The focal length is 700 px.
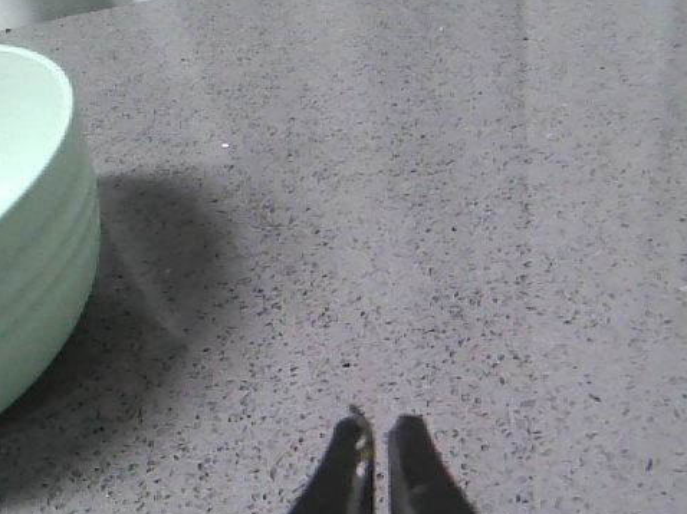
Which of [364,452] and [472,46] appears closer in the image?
[364,452]

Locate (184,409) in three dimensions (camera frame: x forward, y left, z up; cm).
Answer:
(26.3, 5.9, -5.7)

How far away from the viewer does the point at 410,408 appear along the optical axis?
244 mm

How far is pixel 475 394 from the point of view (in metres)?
0.244

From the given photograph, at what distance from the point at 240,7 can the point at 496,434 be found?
1.381 ft

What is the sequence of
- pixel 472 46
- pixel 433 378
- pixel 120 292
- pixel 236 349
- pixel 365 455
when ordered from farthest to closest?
1. pixel 472 46
2. pixel 120 292
3. pixel 236 349
4. pixel 433 378
5. pixel 365 455

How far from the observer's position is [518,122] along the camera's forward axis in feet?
1.192

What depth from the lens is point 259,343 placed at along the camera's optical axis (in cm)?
28.1

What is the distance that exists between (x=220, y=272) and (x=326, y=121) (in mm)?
125

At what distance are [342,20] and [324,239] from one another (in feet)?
0.760

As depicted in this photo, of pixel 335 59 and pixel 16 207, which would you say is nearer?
pixel 16 207

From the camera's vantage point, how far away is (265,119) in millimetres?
414

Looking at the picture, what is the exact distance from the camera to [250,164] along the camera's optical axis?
0.381 meters

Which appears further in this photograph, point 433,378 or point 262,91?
point 262,91

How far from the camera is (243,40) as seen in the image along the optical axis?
0.499 m

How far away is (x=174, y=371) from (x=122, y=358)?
26 mm

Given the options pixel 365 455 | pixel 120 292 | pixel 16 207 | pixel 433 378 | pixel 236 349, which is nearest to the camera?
pixel 365 455

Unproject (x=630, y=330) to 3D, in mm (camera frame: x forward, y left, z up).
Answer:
(251, -104, -27)

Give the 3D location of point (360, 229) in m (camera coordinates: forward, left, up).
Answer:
(0.323, -0.008, 0.013)

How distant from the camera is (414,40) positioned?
452 millimetres

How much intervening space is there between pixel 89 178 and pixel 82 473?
0.343 ft

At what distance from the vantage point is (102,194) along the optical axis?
1.263 feet

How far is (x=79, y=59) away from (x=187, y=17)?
0.086 metres
